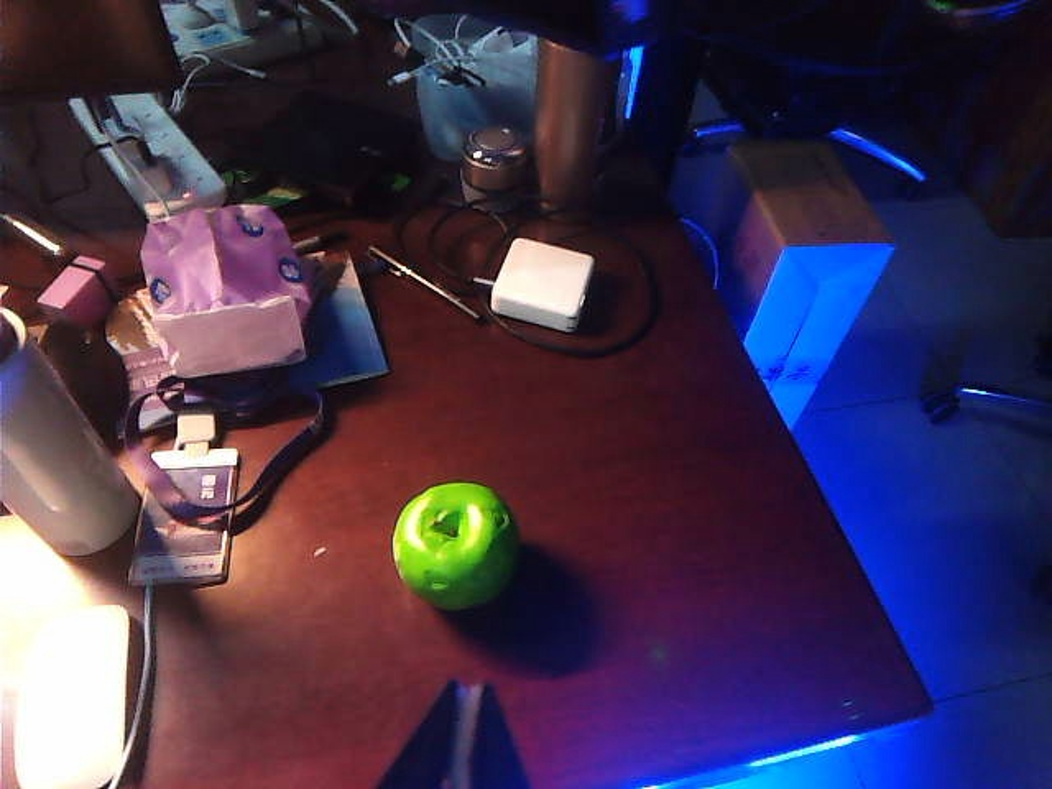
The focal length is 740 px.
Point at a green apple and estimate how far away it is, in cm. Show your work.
Position in the image: (454, 543)
Edge pixels: (455, 482), (455, 609)
Apparent size = 609 - 482 = 127 px
Physical size ≈ 8.0 cm
Depth = focal length × physical size / apparent size = 740 × 8.0 / 127 = 46.6 cm
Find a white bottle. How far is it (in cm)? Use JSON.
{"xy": [63, 484], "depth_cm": 46.1}
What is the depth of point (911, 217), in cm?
204.9
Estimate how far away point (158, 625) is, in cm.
48.9
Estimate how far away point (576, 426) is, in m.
0.607
